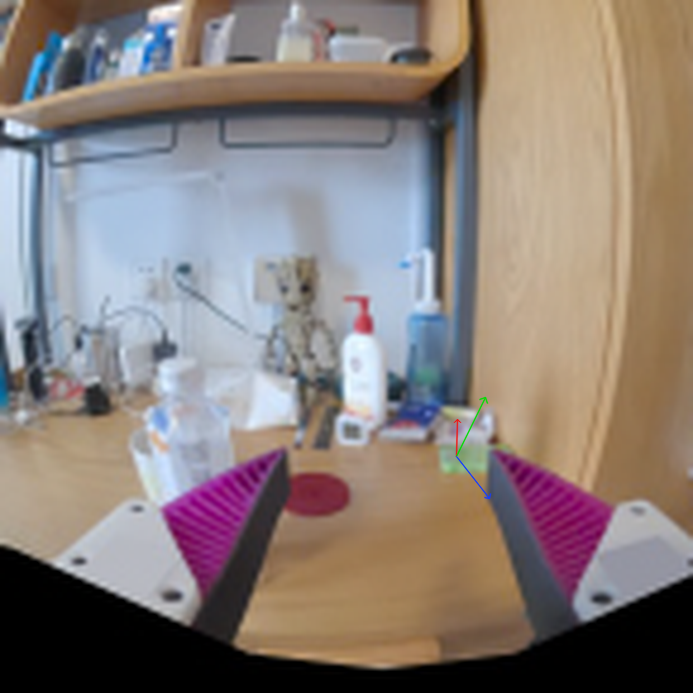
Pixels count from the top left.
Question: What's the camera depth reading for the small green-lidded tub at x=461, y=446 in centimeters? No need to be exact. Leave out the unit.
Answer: 55

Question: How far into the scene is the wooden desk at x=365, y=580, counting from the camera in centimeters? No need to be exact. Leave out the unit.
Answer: 34

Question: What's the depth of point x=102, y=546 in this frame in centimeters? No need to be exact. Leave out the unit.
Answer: 8

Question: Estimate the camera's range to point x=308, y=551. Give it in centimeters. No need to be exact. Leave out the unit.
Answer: 38

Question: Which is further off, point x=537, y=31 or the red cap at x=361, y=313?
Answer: red cap at x=361, y=313

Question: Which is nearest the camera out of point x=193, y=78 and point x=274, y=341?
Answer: point x=193, y=78

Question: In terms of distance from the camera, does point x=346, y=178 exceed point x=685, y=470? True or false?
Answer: true

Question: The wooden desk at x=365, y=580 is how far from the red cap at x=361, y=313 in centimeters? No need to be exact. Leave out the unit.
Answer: 37

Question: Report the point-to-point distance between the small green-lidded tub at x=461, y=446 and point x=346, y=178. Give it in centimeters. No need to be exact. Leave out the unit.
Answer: 53

